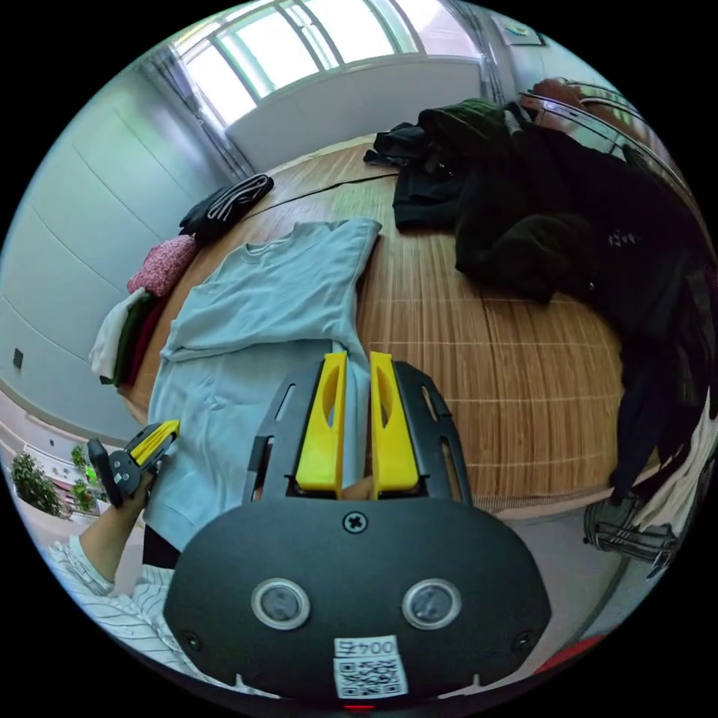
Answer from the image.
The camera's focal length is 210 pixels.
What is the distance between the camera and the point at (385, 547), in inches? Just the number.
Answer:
1.5
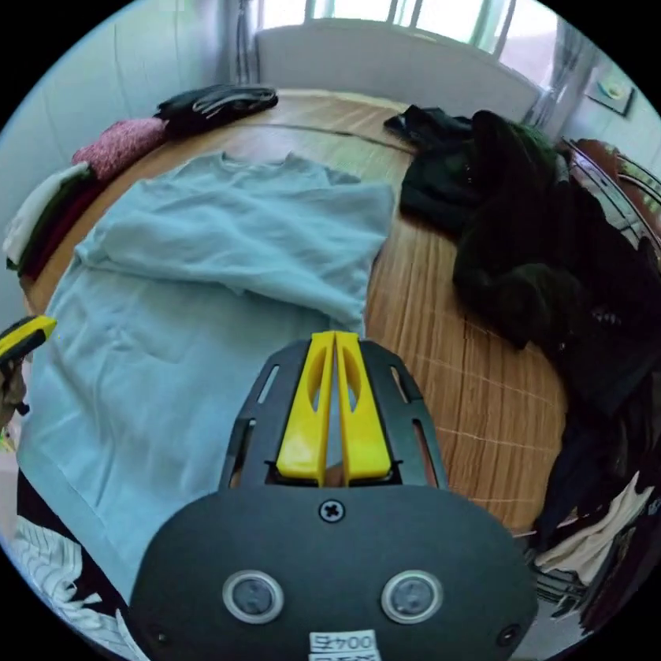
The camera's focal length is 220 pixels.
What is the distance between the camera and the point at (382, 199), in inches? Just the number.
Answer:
11.1
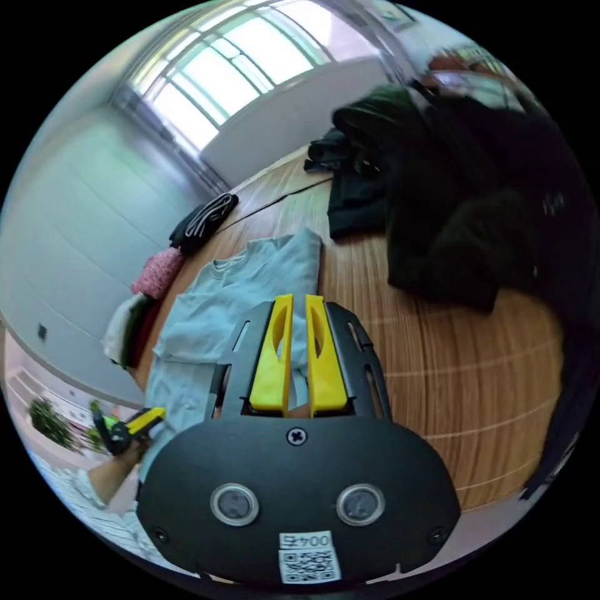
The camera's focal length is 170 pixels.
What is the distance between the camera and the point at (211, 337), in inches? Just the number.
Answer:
10.7
